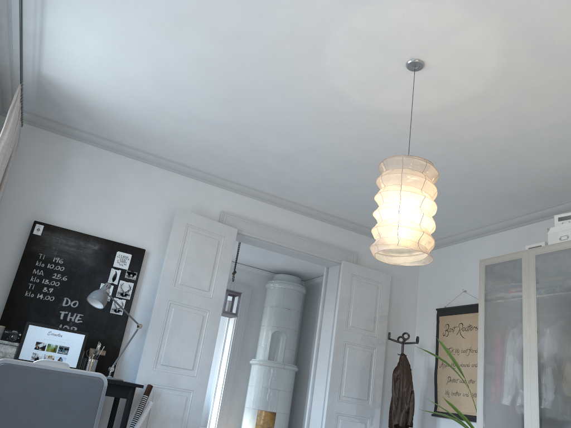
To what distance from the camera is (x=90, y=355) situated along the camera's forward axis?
396 centimetres

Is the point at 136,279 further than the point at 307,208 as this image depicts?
No

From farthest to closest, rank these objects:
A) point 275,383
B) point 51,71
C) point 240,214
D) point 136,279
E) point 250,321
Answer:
point 250,321, point 275,383, point 240,214, point 136,279, point 51,71

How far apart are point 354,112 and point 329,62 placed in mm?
559

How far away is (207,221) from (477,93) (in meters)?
2.70

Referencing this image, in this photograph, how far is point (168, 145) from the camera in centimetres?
452

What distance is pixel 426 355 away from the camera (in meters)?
5.53

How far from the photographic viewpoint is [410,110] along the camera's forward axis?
3451mm

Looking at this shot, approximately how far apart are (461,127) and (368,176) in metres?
1.10

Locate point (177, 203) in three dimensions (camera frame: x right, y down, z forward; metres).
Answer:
(-1.06, -0.19, 4.83)

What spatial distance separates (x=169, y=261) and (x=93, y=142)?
1310 mm

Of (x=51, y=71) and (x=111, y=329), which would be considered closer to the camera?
(x=51, y=71)

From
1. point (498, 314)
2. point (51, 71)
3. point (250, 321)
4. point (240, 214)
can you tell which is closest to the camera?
point (51, 71)

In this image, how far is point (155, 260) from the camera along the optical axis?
181 inches

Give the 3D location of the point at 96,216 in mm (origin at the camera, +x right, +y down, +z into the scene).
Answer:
(-1702, -59, 4459)

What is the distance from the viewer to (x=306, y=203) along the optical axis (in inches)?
210

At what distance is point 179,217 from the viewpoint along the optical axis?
4632 mm

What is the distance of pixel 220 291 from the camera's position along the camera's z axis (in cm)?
473

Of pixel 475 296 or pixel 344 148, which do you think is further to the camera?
pixel 475 296

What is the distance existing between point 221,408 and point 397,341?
11.5ft

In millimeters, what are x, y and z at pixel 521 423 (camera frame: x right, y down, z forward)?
(2830, 2401, 5926)

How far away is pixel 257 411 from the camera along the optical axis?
729 centimetres

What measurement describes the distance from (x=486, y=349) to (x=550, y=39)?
199 inches
